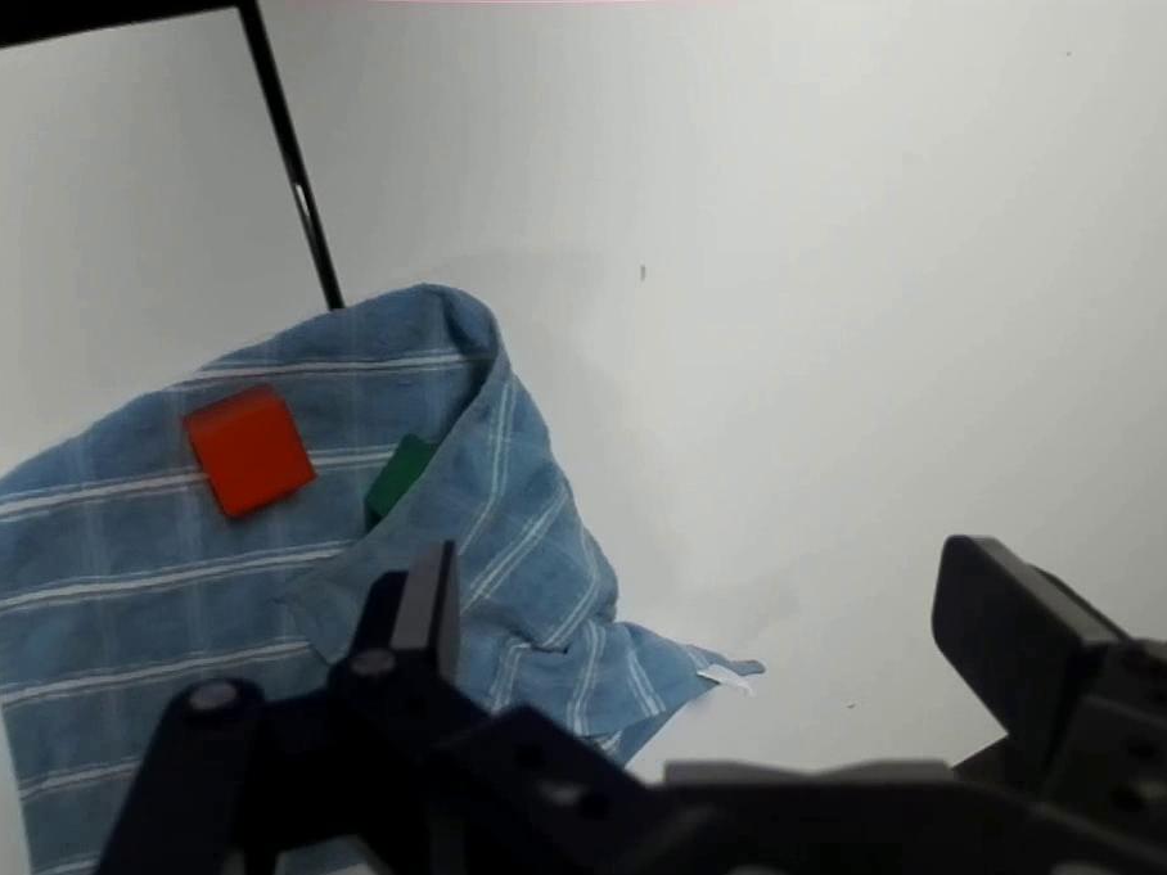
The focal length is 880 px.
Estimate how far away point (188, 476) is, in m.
0.494
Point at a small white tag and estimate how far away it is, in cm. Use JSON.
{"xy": [728, 679], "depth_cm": 62.5}
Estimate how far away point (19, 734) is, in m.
0.495
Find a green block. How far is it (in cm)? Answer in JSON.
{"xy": [399, 478], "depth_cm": 53.2}
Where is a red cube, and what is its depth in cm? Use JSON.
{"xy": [251, 452], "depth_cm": 46.1}
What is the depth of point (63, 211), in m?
0.448
